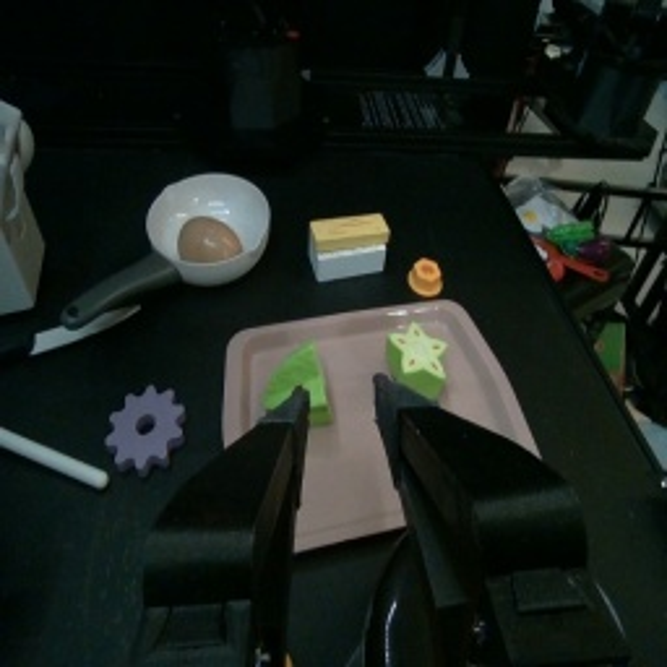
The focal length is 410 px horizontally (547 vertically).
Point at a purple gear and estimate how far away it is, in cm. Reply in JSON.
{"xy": [144, 433], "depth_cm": 30.4}
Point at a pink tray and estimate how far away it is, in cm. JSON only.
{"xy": [347, 491], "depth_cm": 28.6}
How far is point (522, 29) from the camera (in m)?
0.64
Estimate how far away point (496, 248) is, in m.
0.45
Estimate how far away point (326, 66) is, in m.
0.66
